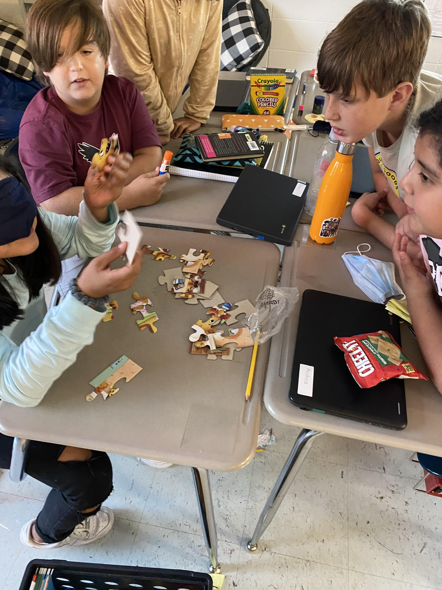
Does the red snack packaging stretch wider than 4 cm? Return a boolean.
true
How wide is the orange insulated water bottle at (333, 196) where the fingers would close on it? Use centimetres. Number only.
6.1
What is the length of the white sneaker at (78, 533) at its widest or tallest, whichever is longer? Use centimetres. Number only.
22.7
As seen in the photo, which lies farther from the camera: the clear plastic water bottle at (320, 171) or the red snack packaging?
clear plastic water bottle
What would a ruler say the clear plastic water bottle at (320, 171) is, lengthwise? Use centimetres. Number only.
21.7
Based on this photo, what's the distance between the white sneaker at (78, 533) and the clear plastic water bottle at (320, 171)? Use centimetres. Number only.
107.1
